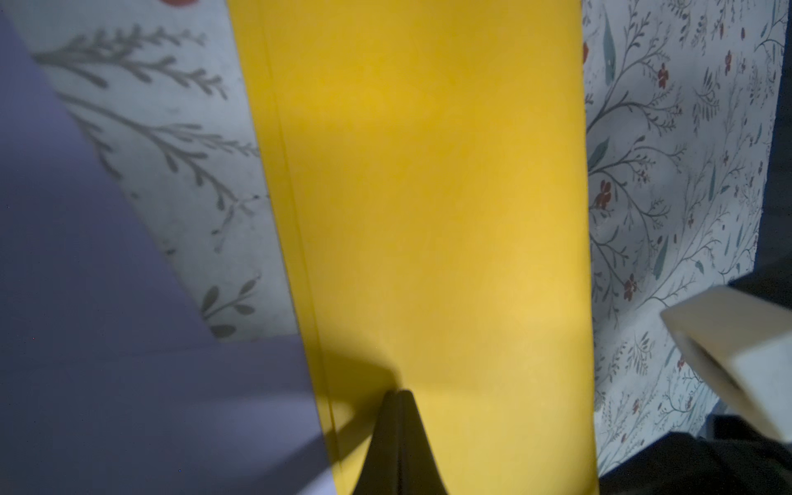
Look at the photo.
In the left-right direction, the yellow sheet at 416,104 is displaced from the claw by 0.6 cm to the right.
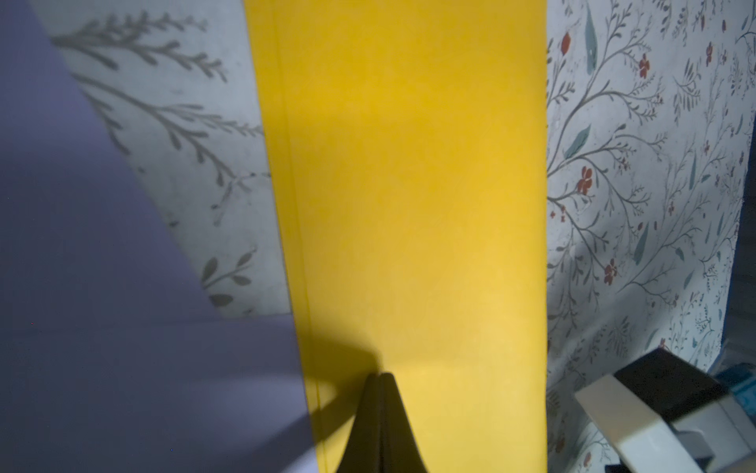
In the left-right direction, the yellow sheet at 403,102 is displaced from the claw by 0.8 cm to the right.
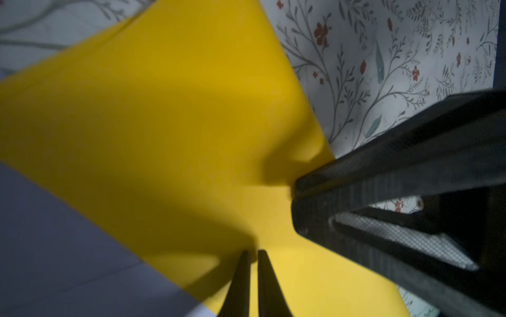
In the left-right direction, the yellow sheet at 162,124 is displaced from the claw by 3.6 cm to the left.
